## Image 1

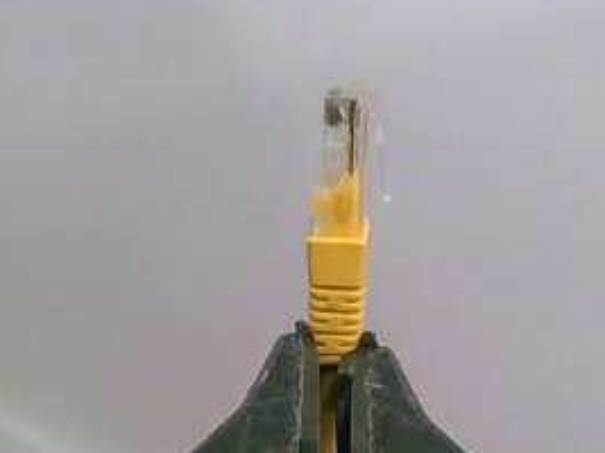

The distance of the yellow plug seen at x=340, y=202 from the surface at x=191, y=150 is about 19.2 inches.
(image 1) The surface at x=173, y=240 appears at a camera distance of 25.3 inches.
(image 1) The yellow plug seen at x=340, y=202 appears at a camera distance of 5.2 inches.
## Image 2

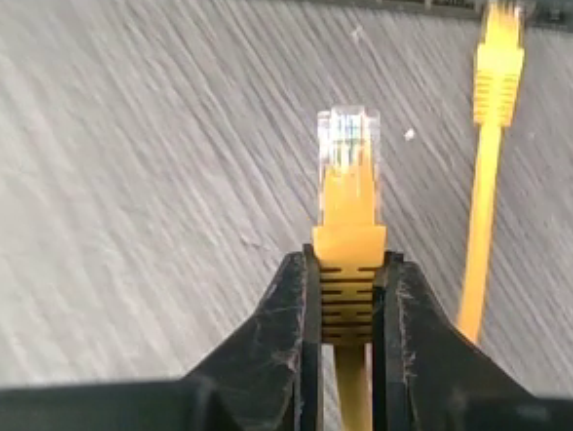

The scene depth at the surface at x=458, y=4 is 8.4 inches.
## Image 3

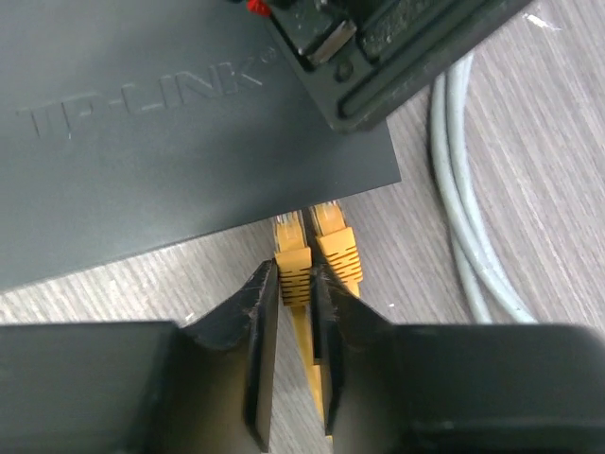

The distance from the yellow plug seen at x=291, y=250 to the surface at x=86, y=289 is 3.2 inches.
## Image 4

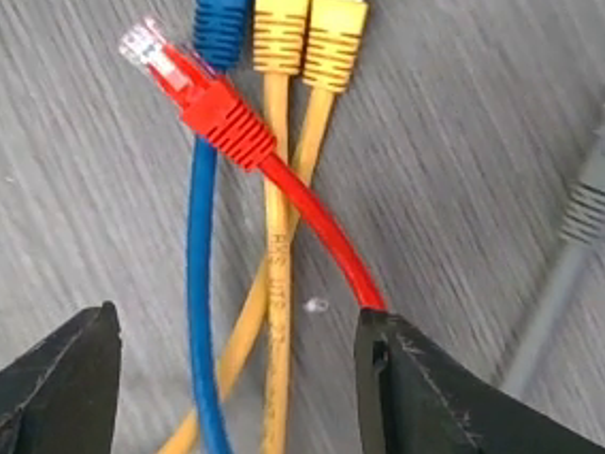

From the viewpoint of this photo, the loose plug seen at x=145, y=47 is 7.7 inches away.
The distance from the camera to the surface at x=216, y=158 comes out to 8.2 inches.
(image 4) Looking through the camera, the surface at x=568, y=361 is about 8.6 inches away.
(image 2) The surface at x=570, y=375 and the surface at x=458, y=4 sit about 4.4 inches from each other.
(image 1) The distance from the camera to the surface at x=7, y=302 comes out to 28.0 inches.
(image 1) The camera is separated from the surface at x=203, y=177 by 24.2 inches.
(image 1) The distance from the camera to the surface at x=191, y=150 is 24.0 inches.
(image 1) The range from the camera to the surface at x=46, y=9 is 23.7 inches.
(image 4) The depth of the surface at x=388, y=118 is 8.5 inches.
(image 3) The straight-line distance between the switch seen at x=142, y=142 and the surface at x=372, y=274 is 4.0 inches.
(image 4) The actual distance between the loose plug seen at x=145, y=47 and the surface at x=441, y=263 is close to 3.6 inches.
